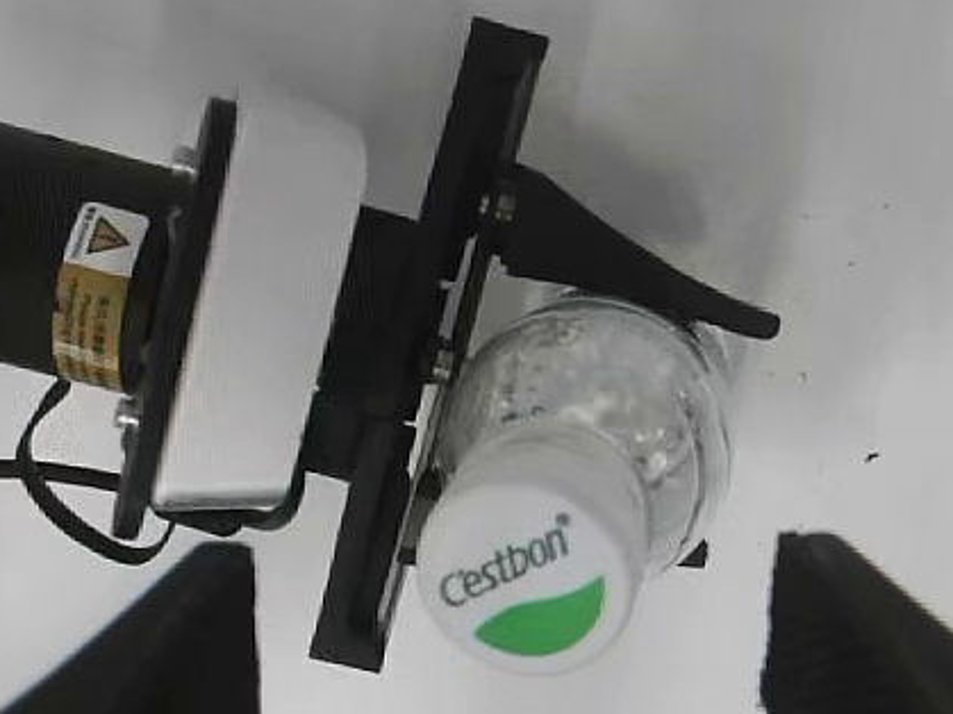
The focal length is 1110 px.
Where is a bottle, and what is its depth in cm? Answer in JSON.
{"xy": [583, 437], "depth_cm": 16.4}
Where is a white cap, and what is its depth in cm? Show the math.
Location: (533, 542)
Edges: (495, 664), (575, 425)
Apparent span = √((575 - 495)² + (664 - 425)²) = 252 px
Real span ≈ 3.6 cm
Distance from the camera = focal length × real span / apparent span = 1110 × 3.6 / 252 = 15.9 cm
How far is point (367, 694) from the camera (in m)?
0.379
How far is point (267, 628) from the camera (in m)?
0.384
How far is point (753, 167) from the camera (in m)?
0.309
